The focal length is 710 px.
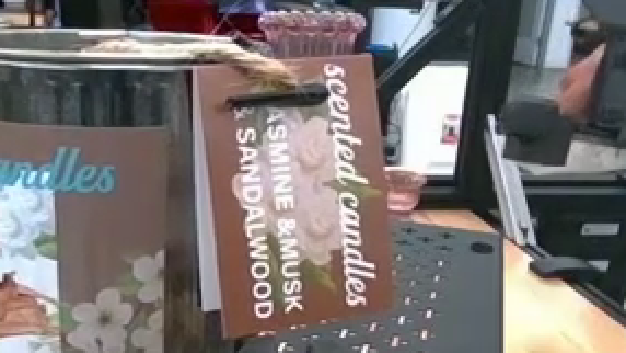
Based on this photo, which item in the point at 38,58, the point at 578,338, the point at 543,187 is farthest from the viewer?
the point at 543,187

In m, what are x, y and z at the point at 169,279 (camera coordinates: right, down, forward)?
(-0.029, 0.020, 0.137)

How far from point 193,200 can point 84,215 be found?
21mm

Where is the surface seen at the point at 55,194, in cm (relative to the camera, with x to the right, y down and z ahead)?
(-4.8, 0.3, 12.7)

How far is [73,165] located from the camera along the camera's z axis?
0.126 meters

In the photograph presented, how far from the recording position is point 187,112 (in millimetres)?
132

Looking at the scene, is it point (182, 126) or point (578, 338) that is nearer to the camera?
point (182, 126)

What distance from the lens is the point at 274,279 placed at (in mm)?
132

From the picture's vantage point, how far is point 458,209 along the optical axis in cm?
86.2

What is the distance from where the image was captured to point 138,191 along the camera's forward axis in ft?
0.429

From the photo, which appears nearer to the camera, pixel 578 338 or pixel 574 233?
pixel 578 338

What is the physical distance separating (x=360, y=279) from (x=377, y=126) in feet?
0.097

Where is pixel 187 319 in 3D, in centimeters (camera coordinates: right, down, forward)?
(-2.6, 2.9, 14.2)

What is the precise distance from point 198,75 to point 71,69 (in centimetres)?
2.2

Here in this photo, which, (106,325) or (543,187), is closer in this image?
(106,325)

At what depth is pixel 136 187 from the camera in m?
0.130

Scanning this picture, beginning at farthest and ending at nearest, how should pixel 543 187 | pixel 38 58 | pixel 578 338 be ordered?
pixel 543 187
pixel 578 338
pixel 38 58

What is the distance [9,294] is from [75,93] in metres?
0.043

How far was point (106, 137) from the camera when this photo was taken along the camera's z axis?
127 millimetres

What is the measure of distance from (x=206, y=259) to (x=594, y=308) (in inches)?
21.09

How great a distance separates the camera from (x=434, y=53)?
83.6 centimetres

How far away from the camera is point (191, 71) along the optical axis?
128mm

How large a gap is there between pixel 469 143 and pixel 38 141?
0.763 meters
